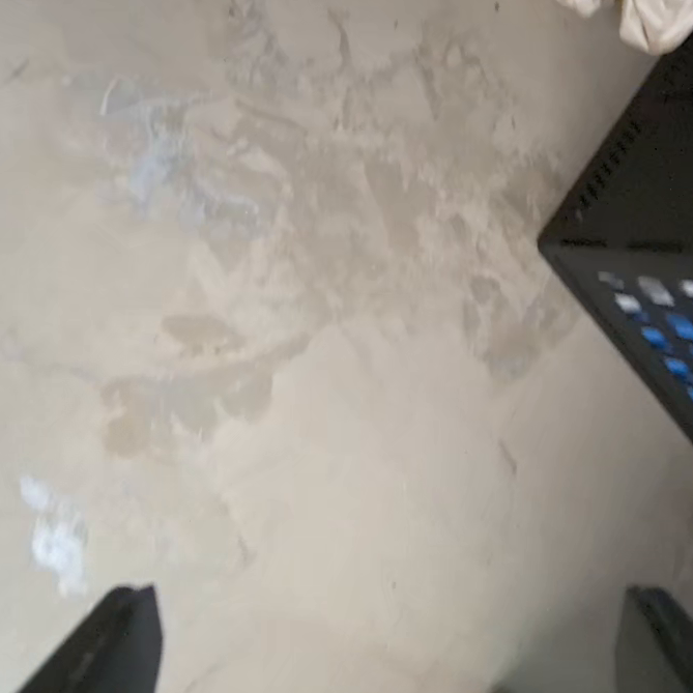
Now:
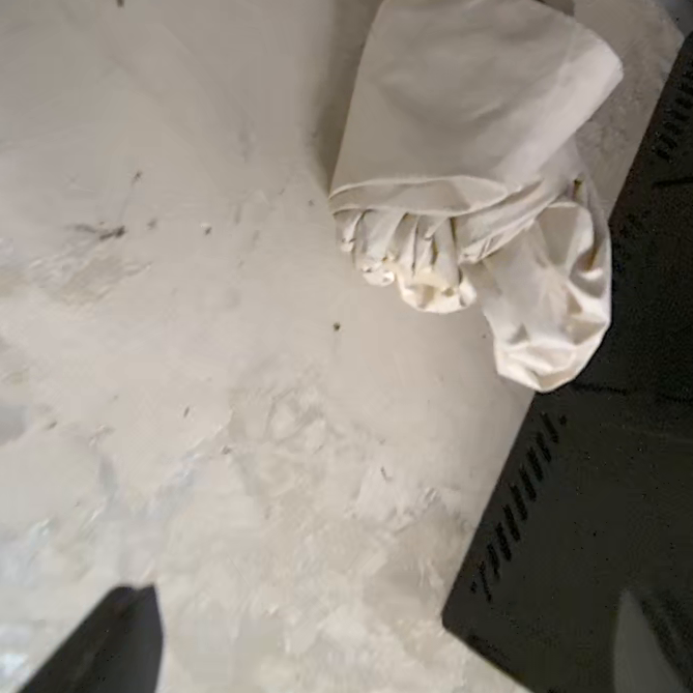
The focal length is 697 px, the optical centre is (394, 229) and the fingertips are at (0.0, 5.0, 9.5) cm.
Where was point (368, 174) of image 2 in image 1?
out of view
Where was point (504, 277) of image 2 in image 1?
out of view
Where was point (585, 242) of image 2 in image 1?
out of view
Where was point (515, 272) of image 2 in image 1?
out of view
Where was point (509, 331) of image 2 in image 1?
out of view
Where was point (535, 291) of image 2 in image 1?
out of view
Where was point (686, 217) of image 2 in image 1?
out of view
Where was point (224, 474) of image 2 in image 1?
[413, 77]
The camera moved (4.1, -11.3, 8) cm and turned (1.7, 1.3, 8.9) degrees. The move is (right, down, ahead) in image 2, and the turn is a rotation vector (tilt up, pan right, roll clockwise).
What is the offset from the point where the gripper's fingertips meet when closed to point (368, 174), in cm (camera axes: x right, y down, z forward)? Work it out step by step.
Same point in image 1: out of view, so can't triangulate
Depth ≈ 18.7 cm
Right of the camera = (x - centre x) * depth / focal length = (368 - 394) * 18.7 / 697 = -0.7 cm
Down from the camera = (y - centre y) * depth / focal length = (174 - 229) * 18.7 / 697 = -1.5 cm
Offset = (right, down, depth) - fingertips = (-0.7, -1.5, 18.7) - (0.0, 5.0, 9.5) = (-0.7, -6.5, 9.2) cm
Between the fingers? no
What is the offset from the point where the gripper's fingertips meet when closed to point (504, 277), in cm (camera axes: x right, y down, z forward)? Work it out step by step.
Same point in image 1: out of view, so can't triangulate
Depth ≈ 17.8 cm
Right of the camera = (x - centre x) * depth / focal length = (504 - 394) * 17.8 / 697 = 2.8 cm
Down from the camera = (y - centre y) * depth / focal length = (277 - 229) * 17.8 / 697 = 1.2 cm
Offset = (right, down, depth) - fingertips = (2.8, 1.2, 17.8) - (0.0, 5.0, 9.5) = (2.8, -3.8, 8.3) cm
Between the fingers? no
